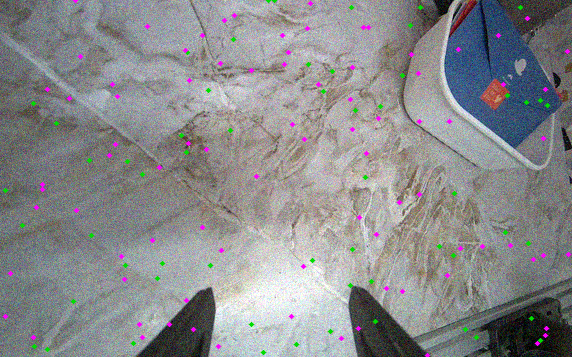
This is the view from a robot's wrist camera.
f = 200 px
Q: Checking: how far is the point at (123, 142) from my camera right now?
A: 18.2 cm
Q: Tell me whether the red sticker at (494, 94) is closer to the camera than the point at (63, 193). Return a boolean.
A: False
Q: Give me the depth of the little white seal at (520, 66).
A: 27.8 cm
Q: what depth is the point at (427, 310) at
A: 27.9 cm
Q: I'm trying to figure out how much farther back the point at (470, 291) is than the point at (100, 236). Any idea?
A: 14.0 cm
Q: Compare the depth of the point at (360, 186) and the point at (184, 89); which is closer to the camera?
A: The point at (184, 89)
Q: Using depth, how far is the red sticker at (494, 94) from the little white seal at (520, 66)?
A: 4.9 cm
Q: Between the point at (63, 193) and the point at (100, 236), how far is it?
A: 4.4 cm
